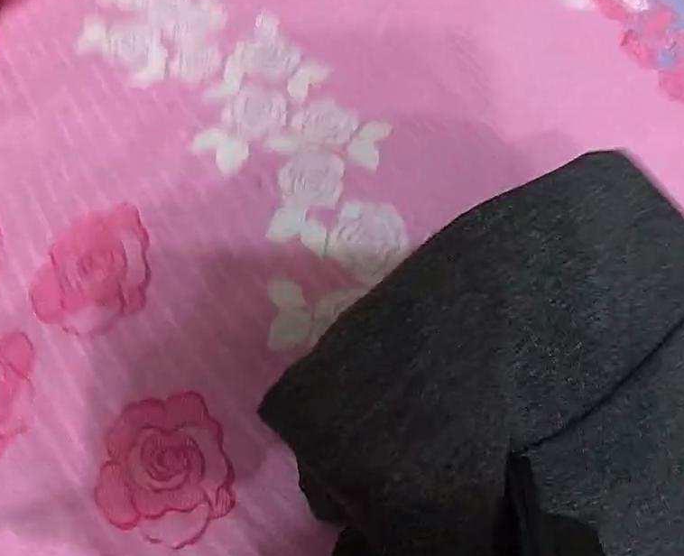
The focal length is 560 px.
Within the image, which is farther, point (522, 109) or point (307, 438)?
point (522, 109)

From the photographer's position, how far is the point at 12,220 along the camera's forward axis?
0.154 m

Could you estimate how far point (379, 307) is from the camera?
12.7 centimetres

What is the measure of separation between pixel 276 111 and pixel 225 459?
11.7 cm

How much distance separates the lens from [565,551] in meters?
0.080

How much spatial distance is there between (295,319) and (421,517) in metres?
0.070

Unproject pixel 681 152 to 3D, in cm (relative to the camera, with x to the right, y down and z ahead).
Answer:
(16.4, -6.7, 23.5)

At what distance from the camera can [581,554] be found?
0.079 m

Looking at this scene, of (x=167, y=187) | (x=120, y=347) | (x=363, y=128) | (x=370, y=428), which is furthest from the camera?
(x=363, y=128)

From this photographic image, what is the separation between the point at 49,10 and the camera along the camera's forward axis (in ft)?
0.656

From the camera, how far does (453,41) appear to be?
228mm

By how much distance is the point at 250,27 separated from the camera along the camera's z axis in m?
0.208

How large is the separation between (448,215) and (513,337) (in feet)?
0.215

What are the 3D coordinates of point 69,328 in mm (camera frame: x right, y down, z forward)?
(-77, 12, 142)

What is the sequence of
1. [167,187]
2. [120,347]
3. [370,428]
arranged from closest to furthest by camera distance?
[370,428] < [120,347] < [167,187]

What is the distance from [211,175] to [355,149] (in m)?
0.049

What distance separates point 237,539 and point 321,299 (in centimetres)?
7.0

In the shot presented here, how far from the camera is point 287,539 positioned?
5.02 inches

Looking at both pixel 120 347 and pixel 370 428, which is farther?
pixel 120 347

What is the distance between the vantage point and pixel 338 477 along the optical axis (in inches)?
4.29

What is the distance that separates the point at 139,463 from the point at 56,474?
0.024 metres

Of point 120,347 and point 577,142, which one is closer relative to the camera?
point 120,347

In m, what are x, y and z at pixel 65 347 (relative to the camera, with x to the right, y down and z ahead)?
(-0.077, 0.016, 0.140)
